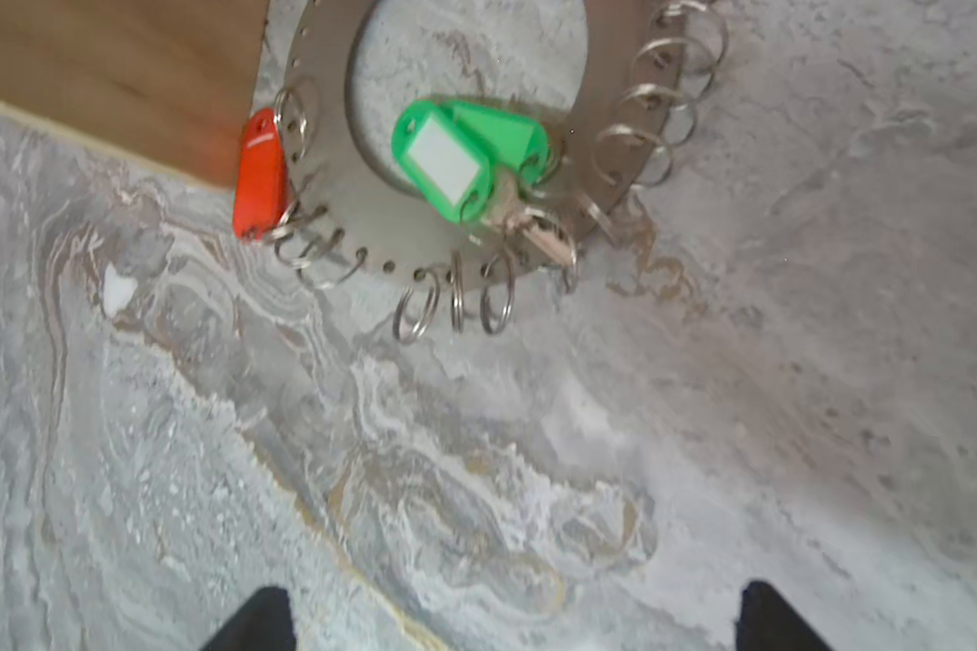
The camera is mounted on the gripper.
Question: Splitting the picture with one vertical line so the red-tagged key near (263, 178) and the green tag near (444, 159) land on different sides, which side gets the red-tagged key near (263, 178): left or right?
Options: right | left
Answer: left

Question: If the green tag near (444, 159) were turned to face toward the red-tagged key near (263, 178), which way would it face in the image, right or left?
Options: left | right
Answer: left

